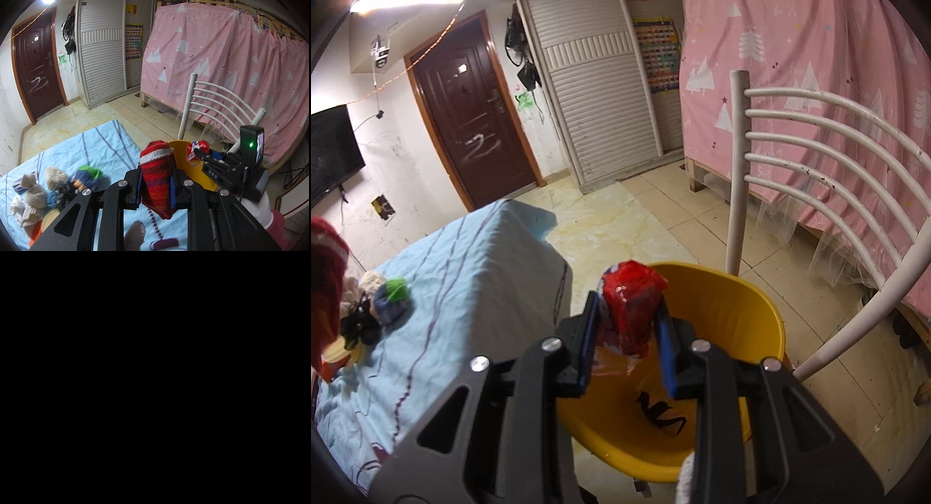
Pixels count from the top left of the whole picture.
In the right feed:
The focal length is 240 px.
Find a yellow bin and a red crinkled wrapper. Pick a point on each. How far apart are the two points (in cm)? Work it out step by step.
Yellow bin: pixel (730, 314), depth ~ 27.5 cm
Red crinkled wrapper: pixel (629, 305), depth ~ 9.7 cm
Offset in the image plane ~ 14.7 cm
Depth offset = 27.5 - 9.7 = 17.8 cm
Total distance = sqrt(offset in the image plane**2 + depth offset**2) = sqrt(14.7**2 + 17.8**2) = 23.1 cm
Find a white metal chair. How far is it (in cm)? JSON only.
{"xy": [736, 194], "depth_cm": 37.4}
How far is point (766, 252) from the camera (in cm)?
104.7
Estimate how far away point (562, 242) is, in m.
1.51
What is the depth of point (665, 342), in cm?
8.3
